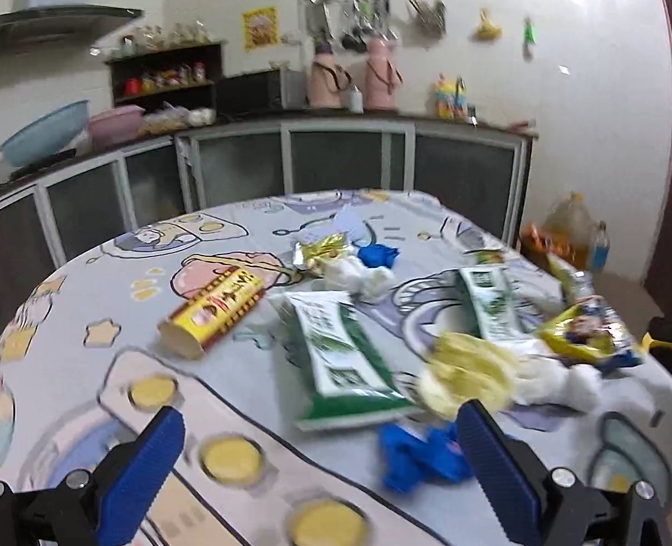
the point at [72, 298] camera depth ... 0.378 metres.
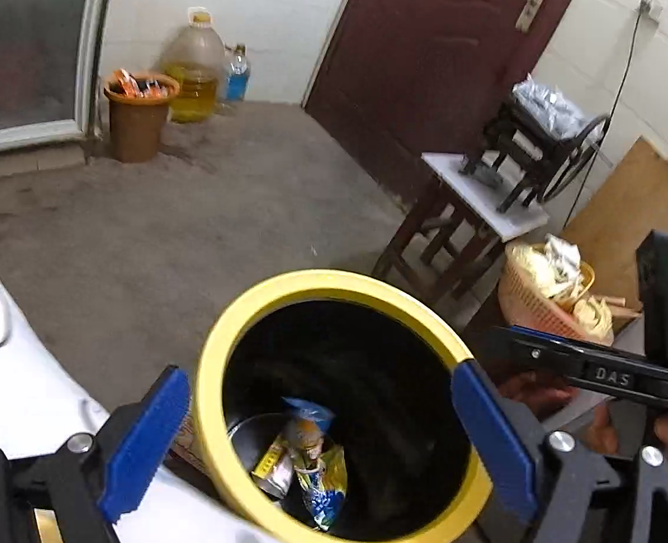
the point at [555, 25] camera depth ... 0.826 metres.
